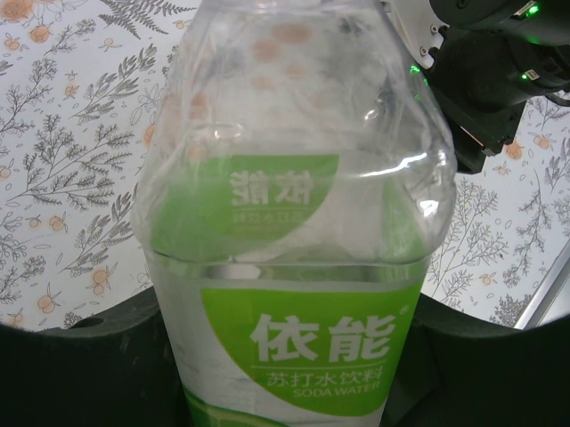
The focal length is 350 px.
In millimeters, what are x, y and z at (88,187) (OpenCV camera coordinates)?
(-177, -25, 317)

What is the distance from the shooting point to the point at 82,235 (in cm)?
30.8

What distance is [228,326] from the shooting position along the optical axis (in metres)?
0.073

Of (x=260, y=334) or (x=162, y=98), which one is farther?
(x=162, y=98)

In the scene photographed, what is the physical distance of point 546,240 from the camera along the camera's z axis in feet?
1.161

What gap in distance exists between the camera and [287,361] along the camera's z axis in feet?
0.246

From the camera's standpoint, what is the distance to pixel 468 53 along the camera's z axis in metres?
0.217

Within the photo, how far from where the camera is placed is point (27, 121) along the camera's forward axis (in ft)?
1.063

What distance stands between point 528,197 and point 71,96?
472mm

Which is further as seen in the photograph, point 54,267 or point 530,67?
point 54,267

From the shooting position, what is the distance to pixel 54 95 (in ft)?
1.089

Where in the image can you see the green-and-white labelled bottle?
[294,267]

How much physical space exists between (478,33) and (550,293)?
274 mm

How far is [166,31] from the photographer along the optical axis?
359mm

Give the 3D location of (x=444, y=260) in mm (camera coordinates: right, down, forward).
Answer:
(159, 45, 338)

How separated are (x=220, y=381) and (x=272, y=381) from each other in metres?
0.012

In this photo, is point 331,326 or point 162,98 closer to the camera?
point 331,326
